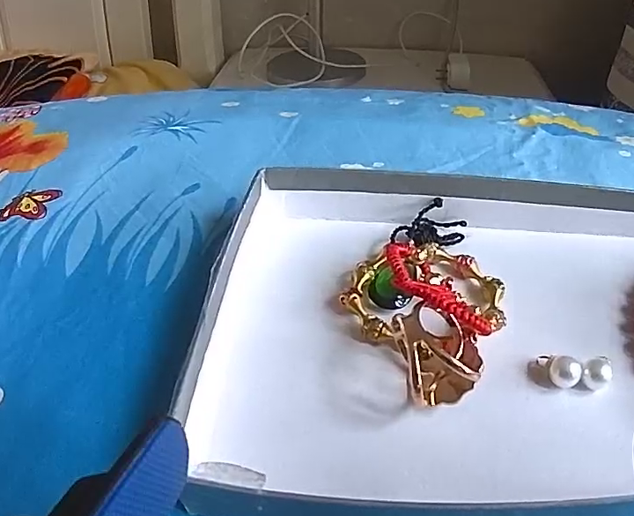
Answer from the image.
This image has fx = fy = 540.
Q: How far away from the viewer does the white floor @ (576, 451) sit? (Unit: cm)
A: 18.2
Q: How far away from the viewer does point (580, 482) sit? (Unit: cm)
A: 17.2
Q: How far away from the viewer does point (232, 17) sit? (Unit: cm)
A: 85.4
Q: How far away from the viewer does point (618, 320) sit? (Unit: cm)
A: 22.7
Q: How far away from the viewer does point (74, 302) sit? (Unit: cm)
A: 25.6
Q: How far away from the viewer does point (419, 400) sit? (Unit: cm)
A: 20.4
